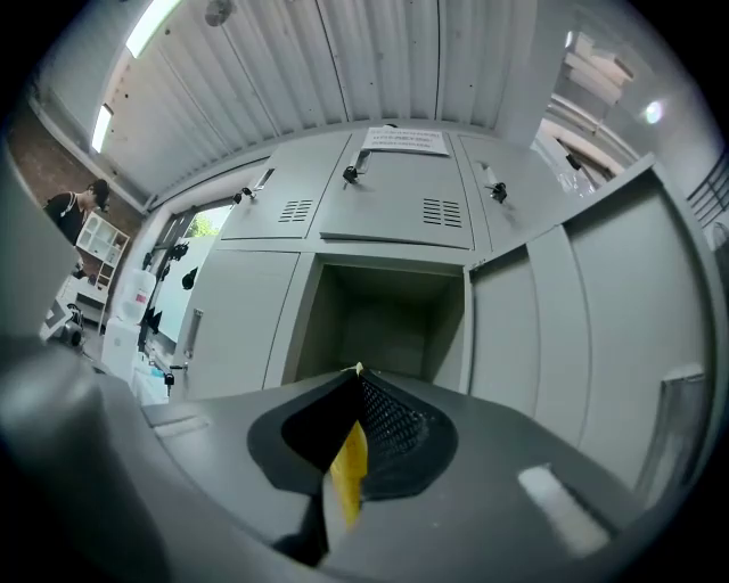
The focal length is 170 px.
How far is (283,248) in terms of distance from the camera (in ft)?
0.987

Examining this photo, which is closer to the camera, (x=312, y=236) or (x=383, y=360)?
(x=312, y=236)

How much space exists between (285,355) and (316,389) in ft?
0.621

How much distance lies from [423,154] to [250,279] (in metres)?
0.465

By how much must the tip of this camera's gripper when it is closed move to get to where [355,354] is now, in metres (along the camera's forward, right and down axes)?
(0.495, -0.019, 0.192)

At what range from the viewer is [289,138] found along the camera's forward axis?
1.178 m

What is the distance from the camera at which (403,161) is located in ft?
1.080

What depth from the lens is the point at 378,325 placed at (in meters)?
0.625

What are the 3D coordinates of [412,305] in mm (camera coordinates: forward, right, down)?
(606, 180, 66)

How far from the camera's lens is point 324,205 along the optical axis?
32.3cm

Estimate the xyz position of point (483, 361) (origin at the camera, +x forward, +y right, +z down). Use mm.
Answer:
(179, 150, 92)

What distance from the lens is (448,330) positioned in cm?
34.0

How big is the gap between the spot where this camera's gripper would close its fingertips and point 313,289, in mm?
197

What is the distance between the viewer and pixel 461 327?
0.877ft

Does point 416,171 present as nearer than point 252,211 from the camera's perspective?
Yes

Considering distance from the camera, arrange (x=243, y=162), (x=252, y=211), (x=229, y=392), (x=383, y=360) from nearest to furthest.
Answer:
(x=229, y=392), (x=252, y=211), (x=383, y=360), (x=243, y=162)

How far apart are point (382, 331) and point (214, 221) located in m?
2.466

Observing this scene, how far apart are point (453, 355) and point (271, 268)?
1.208 ft

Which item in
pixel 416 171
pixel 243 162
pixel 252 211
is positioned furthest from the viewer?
pixel 243 162

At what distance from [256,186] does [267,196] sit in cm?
8.6

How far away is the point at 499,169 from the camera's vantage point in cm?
29.5

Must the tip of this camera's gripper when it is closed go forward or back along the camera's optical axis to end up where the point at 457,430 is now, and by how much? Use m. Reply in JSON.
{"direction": "back", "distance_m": 0.067}

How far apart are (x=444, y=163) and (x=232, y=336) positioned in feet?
1.816

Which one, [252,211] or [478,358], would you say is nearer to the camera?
[478,358]

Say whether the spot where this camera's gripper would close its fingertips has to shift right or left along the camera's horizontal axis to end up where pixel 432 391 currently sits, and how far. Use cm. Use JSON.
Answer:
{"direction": "right", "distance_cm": 4.0}

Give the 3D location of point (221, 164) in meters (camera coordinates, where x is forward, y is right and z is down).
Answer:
(1.354, -1.597, -1.390)

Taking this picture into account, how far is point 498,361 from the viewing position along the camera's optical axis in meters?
0.157
